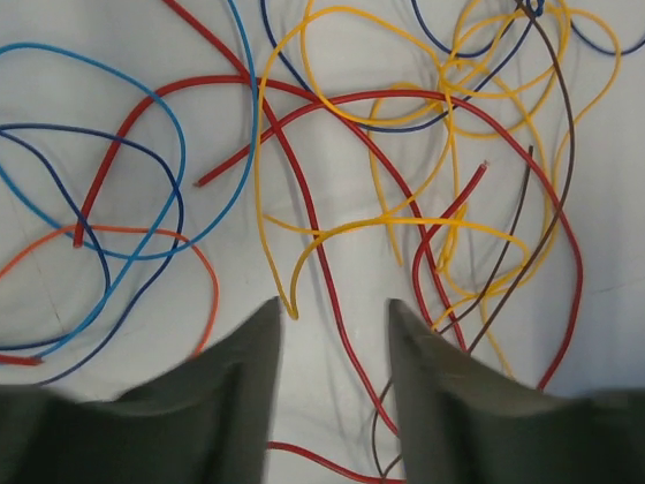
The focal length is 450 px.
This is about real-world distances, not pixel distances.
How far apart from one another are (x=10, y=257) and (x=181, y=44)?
0.365 ft

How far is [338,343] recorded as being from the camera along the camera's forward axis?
228 mm

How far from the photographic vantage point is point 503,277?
0.808ft

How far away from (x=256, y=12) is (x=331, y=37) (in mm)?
34

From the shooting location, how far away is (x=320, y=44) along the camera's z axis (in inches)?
7.92

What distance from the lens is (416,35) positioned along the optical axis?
21.1cm

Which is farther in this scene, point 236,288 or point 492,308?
point 492,308

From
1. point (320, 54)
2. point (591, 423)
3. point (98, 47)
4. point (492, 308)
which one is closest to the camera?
point (591, 423)

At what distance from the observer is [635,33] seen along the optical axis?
24.0cm

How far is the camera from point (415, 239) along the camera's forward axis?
0.751 ft

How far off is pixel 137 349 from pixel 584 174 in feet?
0.82

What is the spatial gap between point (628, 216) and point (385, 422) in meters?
0.19

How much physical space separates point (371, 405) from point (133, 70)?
0.641 ft

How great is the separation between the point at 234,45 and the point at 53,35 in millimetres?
68

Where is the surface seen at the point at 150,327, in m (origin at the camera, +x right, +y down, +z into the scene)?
(-0.077, 0.039, 0.204)

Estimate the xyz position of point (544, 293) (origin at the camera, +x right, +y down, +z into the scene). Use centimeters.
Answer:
(12.9, 3.0, 25.5)

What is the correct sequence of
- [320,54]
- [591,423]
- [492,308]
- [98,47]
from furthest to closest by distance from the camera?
[492,308] > [320,54] > [98,47] > [591,423]

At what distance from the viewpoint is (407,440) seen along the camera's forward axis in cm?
10.2

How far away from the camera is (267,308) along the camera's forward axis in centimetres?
13.3

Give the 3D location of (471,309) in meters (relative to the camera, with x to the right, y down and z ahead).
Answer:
(0.082, 0.037, 0.243)

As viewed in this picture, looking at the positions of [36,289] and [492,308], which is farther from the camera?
[492,308]

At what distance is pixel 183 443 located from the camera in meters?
0.06
